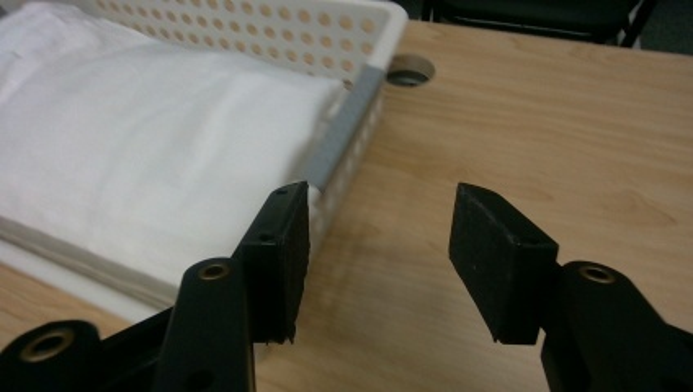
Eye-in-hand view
From the camera, how far is the spot at 330,211, in cm?
about 20.8 cm
Estimate the distance that separates the spot at 594,250 and the spot at 146,250. (in cm)
about 23.8 cm
Find the real distance, not the image one, between the spot at 378,69 and the spot at 231,218. (in cm)
about 10.1 cm
I need to know which is nearer the camera, the spot at 594,250 or the spot at 527,273.
the spot at 527,273
depth of the spot at 231,218
(in cm)
about 16.5 cm
Is the spot at 556,374 further back in the scene than the spot at 378,69? Reply YES or NO.
NO
How far away from the viewer does the spot at 146,250 sit, in cm?
about 16.8 cm
